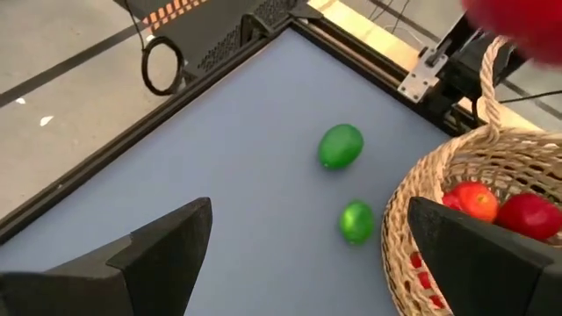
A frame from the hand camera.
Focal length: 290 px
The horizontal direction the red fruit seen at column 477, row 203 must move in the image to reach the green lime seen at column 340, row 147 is left.
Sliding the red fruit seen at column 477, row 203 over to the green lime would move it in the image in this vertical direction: up.
